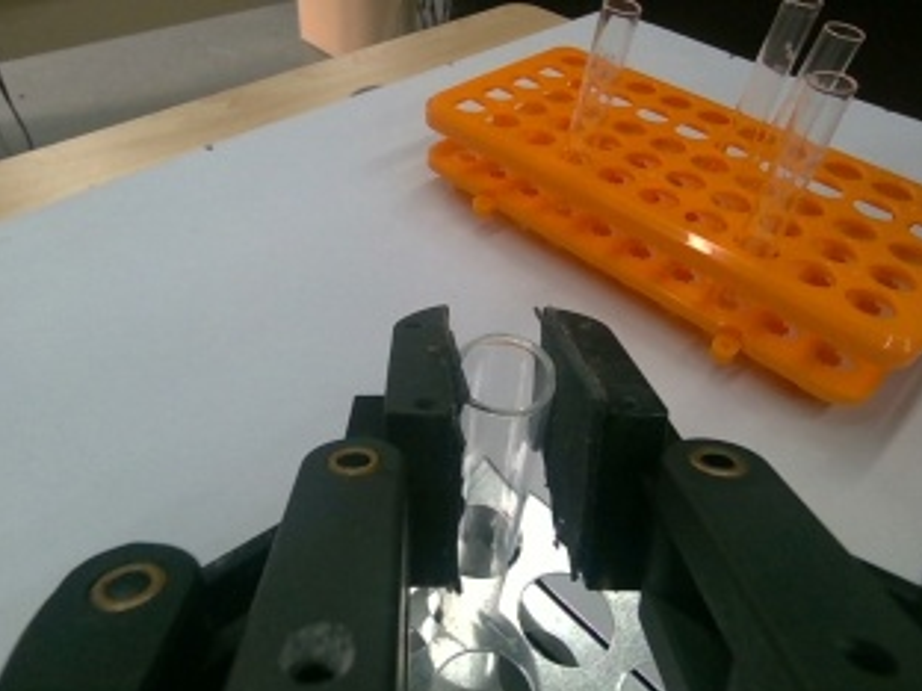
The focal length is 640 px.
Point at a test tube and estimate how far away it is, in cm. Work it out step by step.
Pixel: (828, 87)
Endpoints: (748, 250), (835, 72)
Apparent span = √((835 - 748)² + (250 - 72)²) = 198 px
Real span ≈ 6.6 cm
Depth = focal length × real span / apparent span = 640 × 6.6 / 198 = 21.3 cm
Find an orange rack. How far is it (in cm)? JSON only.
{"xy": [828, 308], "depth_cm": 22.9}
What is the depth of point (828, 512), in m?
0.227
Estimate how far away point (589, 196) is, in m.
0.283
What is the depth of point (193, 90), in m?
1.874
